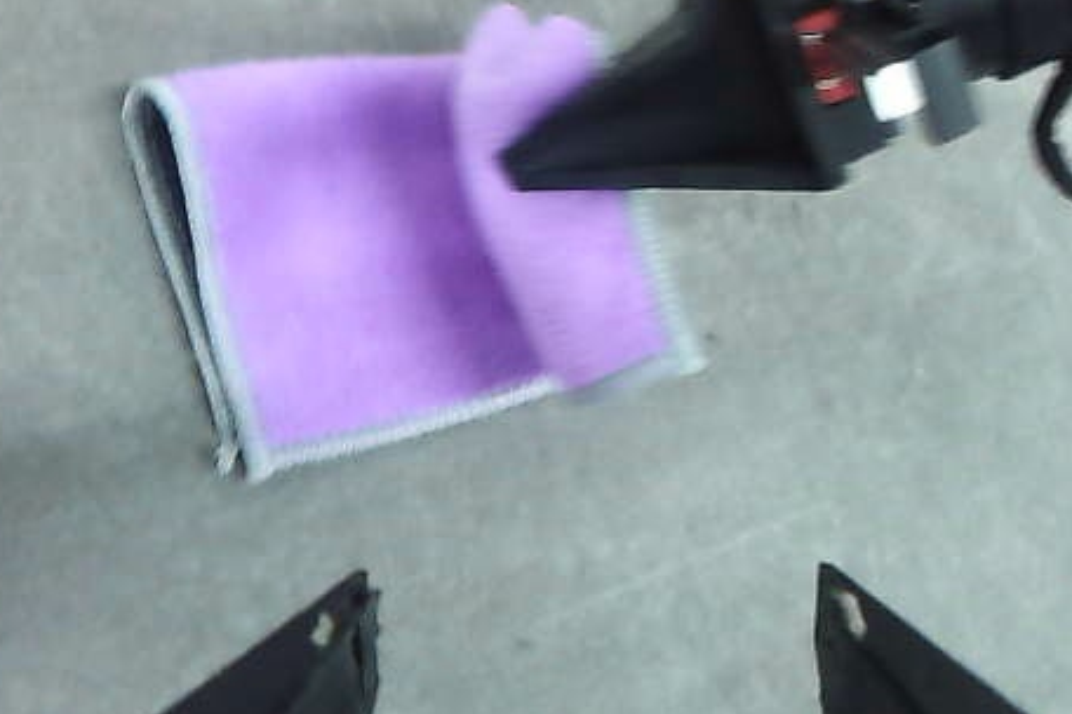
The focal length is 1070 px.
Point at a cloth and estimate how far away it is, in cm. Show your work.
Location: (344, 268)
Edge pixels: (364, 58), (456, 422)
Size in pixels = √((456 - 364)² + (422 - 58)²) = 375 px
True size ≈ 11.5 cm
Distance from the camera = focal length · true size / size in pixels = 1070 · 11.5 / 375 = 32.8 cm
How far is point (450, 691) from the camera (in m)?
0.294
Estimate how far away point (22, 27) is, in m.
0.297
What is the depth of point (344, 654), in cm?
10.5
